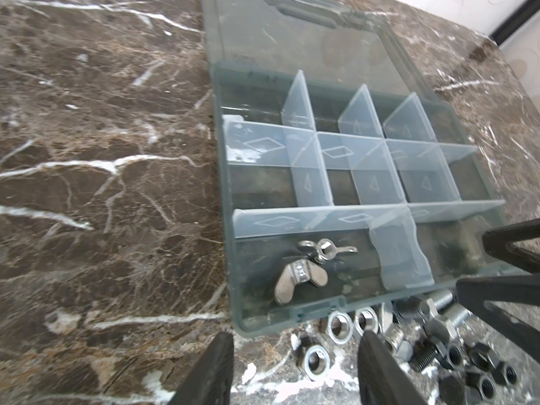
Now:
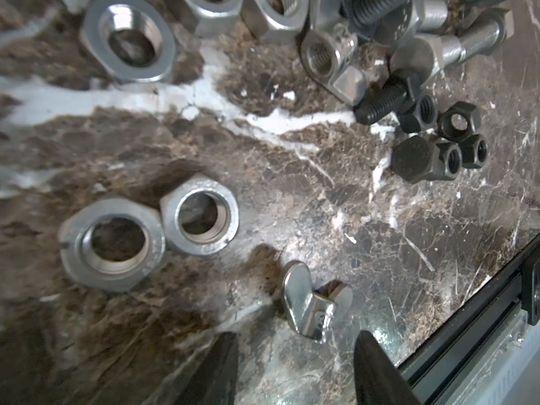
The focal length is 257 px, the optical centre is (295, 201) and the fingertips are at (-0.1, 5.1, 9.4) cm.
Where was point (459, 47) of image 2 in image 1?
[465, 310]
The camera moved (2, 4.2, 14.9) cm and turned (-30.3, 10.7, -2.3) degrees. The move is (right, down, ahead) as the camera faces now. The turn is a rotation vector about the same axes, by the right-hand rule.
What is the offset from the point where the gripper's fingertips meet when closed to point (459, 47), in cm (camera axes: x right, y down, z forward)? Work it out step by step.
Match in image 1: (465, 310)
Lens distortion: small, but non-square pixels can throw off triangulation
Depth: about 15.1 cm
Right of the camera: about 9.7 cm
Down from the camera: about -8.5 cm
Offset = (right, down, depth) - fingertips = (9.7, -8.5, 15.1) - (-0.1, 5.1, 9.4) = (9.8, -13.6, 5.7) cm
Would the fingertips close on that exact spot? no
